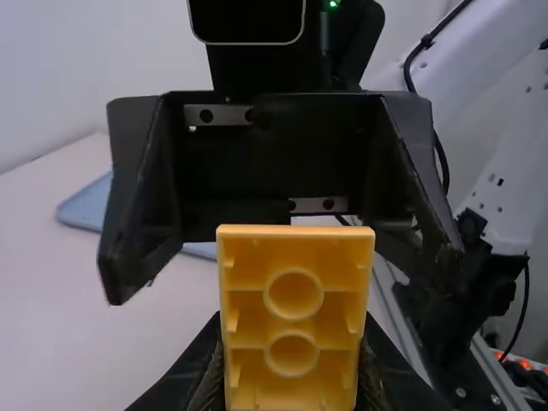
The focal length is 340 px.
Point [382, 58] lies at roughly 30 inches from the camera.
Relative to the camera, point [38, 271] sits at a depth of 16 inches.
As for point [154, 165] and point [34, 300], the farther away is point [34, 300].
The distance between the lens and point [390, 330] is 18 inches.
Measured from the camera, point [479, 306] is 14 inches away.
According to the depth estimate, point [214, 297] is 18 inches from the camera.
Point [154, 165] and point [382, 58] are 31 inches apart.
